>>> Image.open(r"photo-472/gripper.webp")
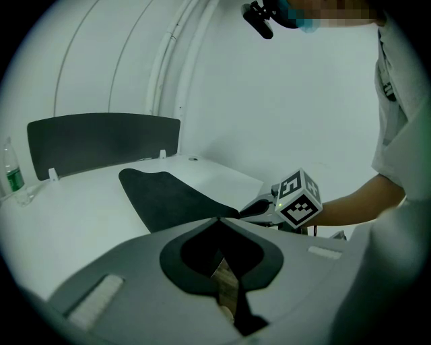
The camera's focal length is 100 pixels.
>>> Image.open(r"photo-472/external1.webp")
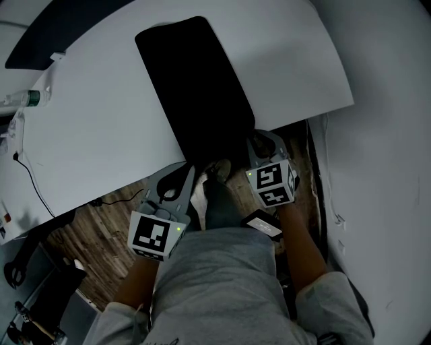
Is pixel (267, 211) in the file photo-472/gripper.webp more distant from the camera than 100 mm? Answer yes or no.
yes
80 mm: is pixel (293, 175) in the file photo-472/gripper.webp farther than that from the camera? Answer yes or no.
yes
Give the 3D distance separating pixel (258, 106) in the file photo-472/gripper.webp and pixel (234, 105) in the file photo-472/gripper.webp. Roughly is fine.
162 mm
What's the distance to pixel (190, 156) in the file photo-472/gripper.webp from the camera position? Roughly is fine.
750 mm
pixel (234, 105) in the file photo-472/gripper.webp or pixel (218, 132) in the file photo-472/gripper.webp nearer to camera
pixel (234, 105) in the file photo-472/gripper.webp
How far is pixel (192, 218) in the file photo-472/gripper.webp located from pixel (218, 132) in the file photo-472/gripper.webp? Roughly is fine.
625 mm
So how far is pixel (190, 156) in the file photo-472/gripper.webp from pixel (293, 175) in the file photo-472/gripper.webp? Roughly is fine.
686 mm
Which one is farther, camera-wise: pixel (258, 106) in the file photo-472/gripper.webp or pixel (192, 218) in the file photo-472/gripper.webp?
pixel (258, 106) in the file photo-472/gripper.webp
